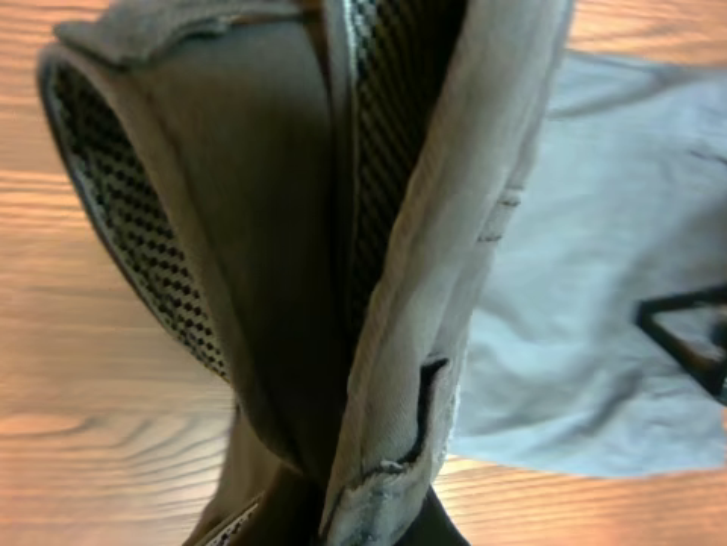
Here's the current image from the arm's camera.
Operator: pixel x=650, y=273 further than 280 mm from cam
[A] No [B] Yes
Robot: B
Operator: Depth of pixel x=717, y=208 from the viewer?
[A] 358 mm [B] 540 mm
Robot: A
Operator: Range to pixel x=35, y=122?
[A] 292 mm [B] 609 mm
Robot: A
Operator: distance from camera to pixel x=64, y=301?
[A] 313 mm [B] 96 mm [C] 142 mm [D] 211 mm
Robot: A
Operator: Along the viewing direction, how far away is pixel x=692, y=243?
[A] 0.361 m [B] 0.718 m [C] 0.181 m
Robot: A
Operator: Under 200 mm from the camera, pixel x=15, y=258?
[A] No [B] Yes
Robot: A
